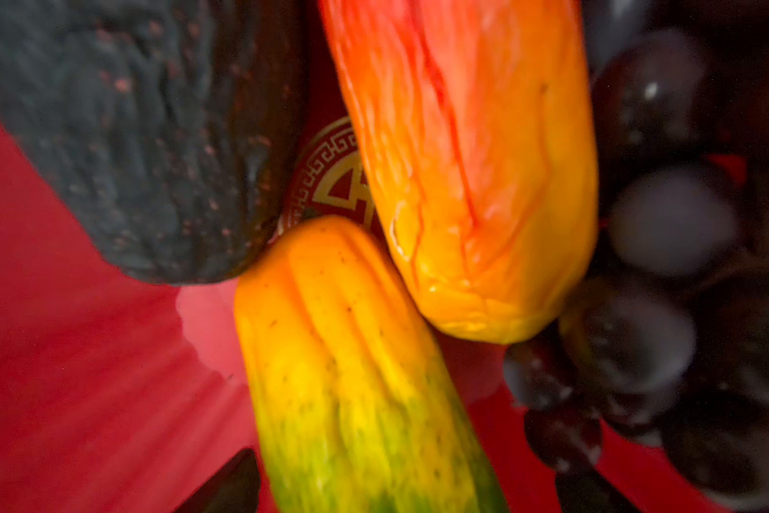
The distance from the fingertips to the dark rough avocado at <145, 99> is 9.6 centimeters.
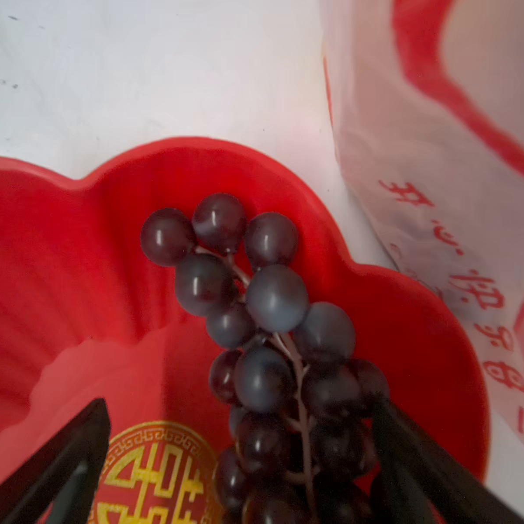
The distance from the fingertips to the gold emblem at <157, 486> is 6.2 centimeters.
